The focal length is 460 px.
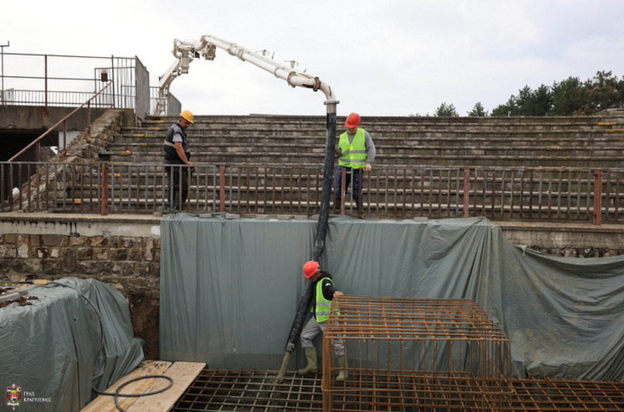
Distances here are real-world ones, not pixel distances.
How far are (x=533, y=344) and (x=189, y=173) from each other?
5596 millimetres

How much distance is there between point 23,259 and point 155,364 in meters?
2.67

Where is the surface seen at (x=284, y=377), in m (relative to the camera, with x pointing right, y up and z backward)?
(-0.40, -2.47, -6.63)

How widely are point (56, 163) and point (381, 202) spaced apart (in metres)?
5.52

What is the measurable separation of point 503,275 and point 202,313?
4.43 meters

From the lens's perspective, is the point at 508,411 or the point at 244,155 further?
the point at 244,155

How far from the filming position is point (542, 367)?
249 inches

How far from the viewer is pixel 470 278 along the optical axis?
6.54m

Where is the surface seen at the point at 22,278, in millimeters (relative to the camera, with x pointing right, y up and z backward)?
(-4534, -1137, -7211)

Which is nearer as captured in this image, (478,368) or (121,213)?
(478,368)

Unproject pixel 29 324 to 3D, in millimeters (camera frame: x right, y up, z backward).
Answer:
(-3127, -1307, -5094)

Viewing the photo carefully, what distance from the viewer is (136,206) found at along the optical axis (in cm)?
748

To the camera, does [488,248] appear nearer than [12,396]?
No

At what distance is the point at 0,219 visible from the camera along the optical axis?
7.16 meters

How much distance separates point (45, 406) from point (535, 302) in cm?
627

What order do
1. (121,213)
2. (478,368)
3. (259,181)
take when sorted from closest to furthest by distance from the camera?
(478,368) → (121,213) → (259,181)

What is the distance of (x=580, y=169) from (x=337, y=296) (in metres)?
4.07

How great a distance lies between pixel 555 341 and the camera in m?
6.43

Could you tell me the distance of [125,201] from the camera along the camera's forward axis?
834cm

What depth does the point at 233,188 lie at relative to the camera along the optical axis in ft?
29.1

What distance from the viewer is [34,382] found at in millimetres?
5023

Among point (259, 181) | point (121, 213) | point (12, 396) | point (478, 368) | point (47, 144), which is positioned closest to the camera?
point (12, 396)

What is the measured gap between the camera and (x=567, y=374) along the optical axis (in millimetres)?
6336
